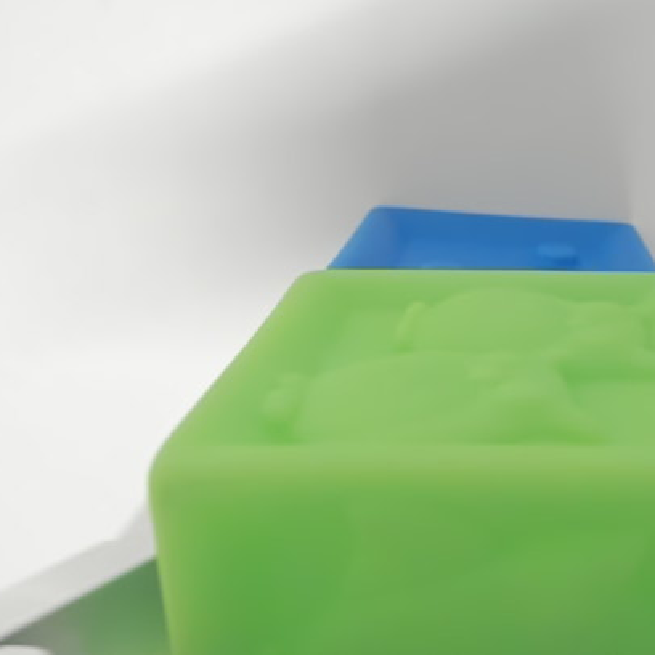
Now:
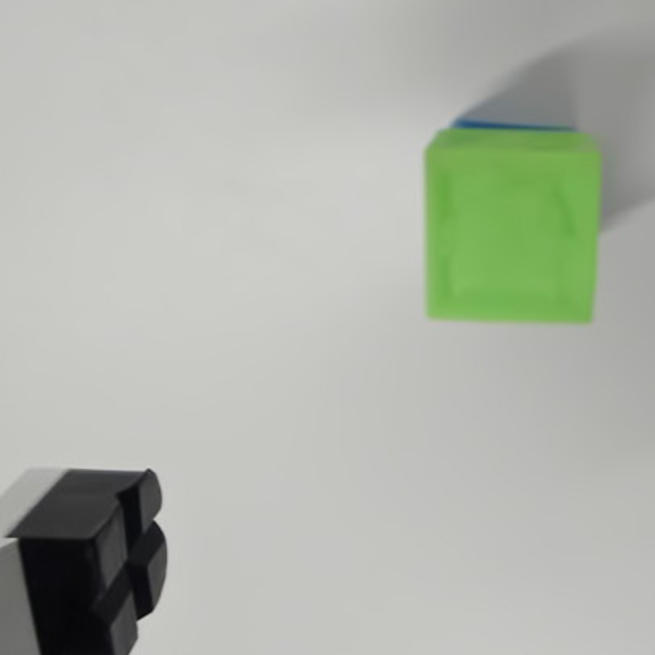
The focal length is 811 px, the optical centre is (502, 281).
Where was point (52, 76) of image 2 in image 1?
out of view
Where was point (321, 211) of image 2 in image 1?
[107, 391]
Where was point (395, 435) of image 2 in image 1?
out of view
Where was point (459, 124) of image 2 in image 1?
[385, 219]
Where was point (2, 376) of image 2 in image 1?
out of view
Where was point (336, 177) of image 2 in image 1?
[131, 326]
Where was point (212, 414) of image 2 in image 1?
out of view
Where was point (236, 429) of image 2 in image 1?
out of view
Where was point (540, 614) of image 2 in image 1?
out of view
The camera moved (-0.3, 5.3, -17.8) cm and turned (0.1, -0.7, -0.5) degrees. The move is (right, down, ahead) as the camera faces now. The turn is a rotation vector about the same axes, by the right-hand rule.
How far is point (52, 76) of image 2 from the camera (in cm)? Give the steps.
Match in image 1: out of view, so can't triangulate
Estimated depth: about 33.4 cm
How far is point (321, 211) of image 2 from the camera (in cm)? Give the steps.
Match in image 1: (107, 391)
Lens distortion: small
With the camera's turn undone = (107, 391) rotated by (-0.1, 0.7, 0.5) degrees = (118, 388)
Parallax in x = 118 - 321 = -203 px
Pixels from centre = 118 - 502 = -384 px
Depth = (focal length * move right - pixels from centre * move ahead) / parallax = (811 * (-0.3) - (-384) * (-17.8)) / (-203) = (-243.3 - 6835.2) / (-203) = -7078.5 / (-203) = 34.9 cm
